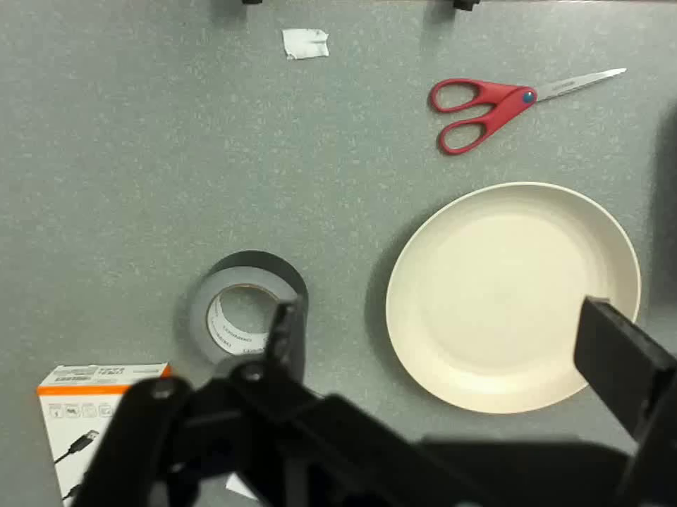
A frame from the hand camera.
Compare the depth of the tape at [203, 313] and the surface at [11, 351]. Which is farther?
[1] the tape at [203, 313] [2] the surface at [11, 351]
2
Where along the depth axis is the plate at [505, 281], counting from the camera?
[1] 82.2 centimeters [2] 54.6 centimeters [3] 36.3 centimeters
2
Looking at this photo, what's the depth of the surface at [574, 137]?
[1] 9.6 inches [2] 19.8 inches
2
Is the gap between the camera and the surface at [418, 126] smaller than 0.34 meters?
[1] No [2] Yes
1
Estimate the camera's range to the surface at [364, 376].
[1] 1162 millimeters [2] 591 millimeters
2
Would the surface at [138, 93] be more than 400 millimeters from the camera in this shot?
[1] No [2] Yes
2
